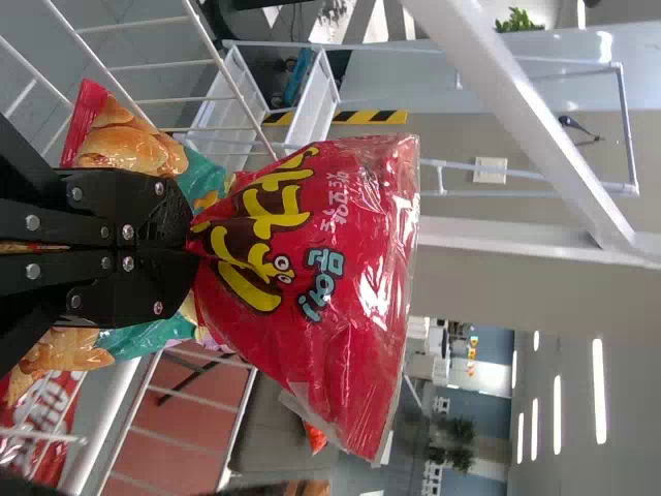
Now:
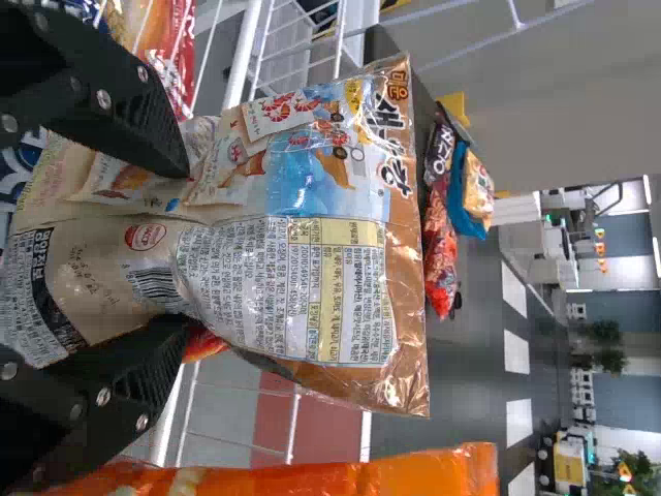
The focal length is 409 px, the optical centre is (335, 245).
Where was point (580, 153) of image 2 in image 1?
[469, 300]
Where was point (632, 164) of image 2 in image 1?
[507, 319]
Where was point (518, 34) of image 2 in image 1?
[440, 196]
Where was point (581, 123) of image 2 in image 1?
[475, 279]
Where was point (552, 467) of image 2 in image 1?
out of view
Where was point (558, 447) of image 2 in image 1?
out of view
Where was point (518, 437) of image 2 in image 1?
out of view
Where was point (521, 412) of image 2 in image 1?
out of view
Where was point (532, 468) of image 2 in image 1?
out of view
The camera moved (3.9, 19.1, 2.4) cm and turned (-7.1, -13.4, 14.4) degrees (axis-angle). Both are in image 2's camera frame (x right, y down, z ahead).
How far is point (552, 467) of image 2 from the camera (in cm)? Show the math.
In image 1: out of view, so can't triangulate
Depth ~ 625.5 cm
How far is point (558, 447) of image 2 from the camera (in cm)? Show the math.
In image 1: out of view, so can't triangulate
Depth ~ 637.2 cm
